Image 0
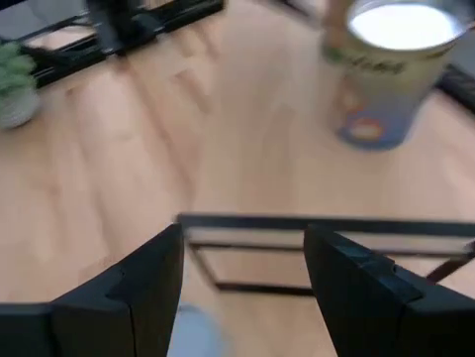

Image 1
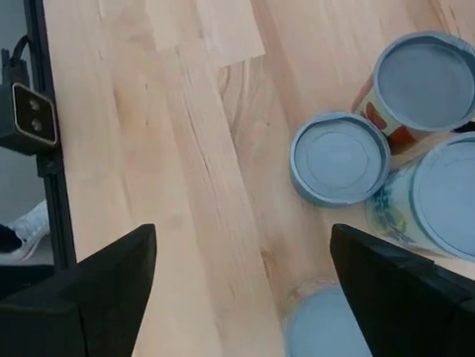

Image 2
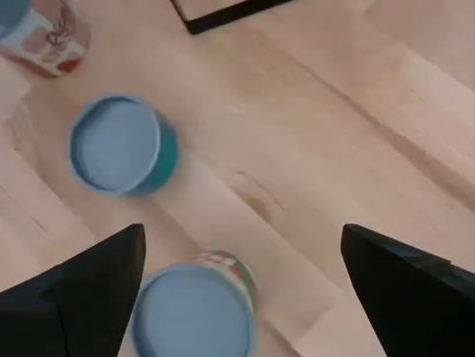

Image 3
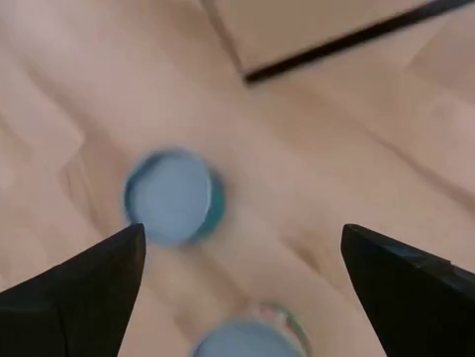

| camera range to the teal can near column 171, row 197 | 8.2 inches |
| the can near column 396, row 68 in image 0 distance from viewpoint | 8.2 inches |
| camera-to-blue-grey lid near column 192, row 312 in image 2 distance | 6.2 inches |
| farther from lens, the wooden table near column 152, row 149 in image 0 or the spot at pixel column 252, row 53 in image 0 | the wooden table near column 152, row 149 in image 0 |
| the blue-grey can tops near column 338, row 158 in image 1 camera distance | 8.9 inches |
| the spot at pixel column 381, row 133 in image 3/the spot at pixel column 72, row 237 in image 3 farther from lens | the spot at pixel column 72, row 237 in image 3 |
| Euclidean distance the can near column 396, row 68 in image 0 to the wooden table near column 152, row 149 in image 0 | 14.5 inches |
